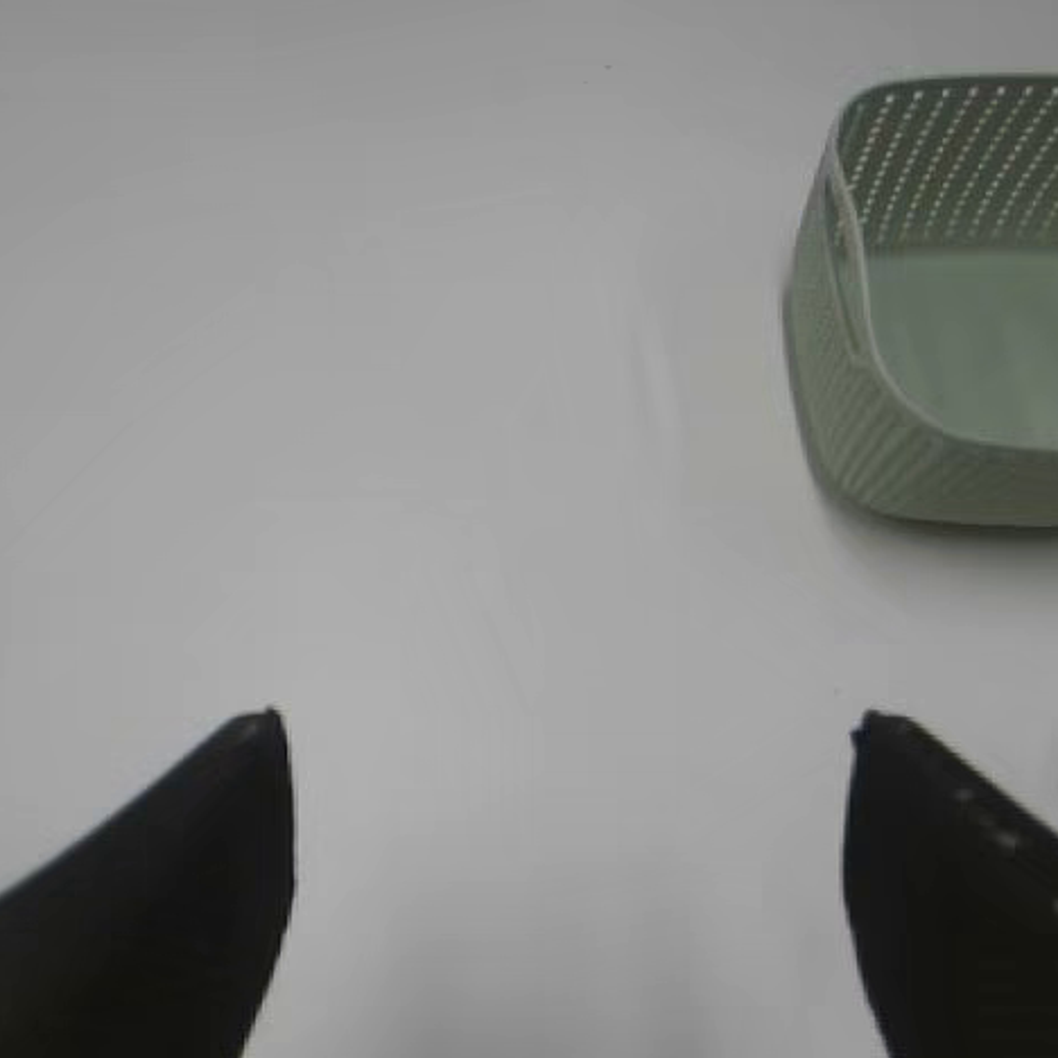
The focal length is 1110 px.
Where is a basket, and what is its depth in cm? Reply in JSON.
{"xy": [1029, 288], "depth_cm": 48.3}
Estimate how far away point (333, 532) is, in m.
0.411
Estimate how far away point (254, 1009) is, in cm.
10.8
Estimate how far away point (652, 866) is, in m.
0.377
